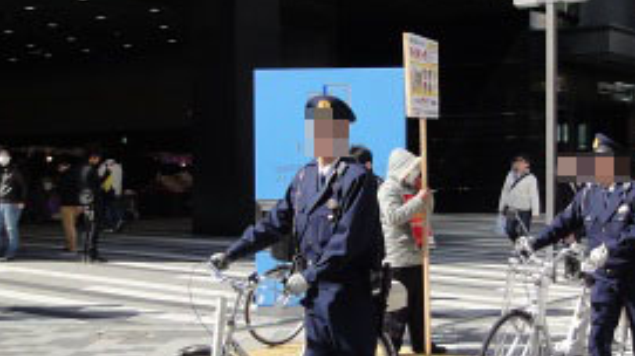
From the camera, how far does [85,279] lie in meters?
14.8

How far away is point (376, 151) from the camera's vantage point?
9662 mm

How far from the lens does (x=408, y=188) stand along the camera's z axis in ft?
26.8

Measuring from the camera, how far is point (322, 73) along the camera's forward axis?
32.2ft

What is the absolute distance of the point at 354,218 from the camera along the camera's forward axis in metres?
5.00

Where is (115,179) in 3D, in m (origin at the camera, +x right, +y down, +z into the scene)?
(-3.42, 0.03, 18.77)

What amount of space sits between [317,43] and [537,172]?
7593 millimetres

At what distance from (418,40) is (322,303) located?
406 centimetres

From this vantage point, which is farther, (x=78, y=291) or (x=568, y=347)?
(x=78, y=291)

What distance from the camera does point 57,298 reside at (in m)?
12.7

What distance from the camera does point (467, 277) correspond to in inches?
607

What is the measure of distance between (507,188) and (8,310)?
6.10 m

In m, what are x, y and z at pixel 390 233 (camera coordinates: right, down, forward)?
(0.55, 0.42, 8.30)

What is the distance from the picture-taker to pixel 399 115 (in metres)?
9.65

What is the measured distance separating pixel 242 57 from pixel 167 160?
18.6 meters

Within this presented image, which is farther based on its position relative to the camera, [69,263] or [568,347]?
[69,263]

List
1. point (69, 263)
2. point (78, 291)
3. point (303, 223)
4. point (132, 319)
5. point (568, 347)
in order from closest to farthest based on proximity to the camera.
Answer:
1. point (303, 223)
2. point (568, 347)
3. point (132, 319)
4. point (78, 291)
5. point (69, 263)

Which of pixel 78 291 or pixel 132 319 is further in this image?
pixel 78 291

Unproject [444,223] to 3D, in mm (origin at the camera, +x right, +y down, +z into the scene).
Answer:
(3391, 1227, 29195)

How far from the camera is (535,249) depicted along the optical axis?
6757mm

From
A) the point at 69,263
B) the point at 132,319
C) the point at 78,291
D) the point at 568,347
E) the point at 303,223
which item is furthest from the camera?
the point at 69,263

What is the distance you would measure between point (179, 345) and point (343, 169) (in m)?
4.62

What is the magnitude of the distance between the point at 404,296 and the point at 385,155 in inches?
156
